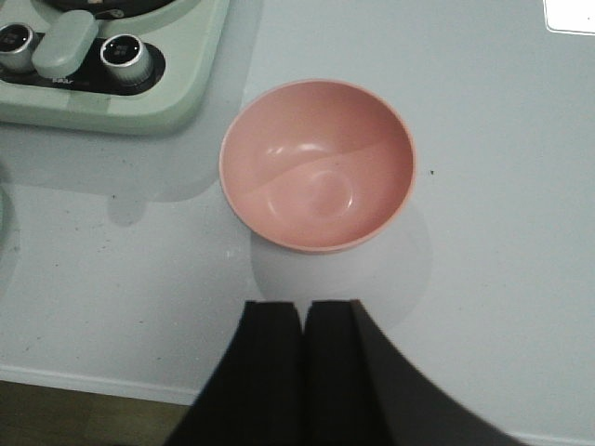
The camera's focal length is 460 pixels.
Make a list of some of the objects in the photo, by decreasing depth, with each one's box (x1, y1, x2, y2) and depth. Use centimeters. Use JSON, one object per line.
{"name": "pink bowl", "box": [219, 80, 415, 252], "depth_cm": 35.8}
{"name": "green electric stove", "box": [0, 0, 229, 134], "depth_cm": 32.6}

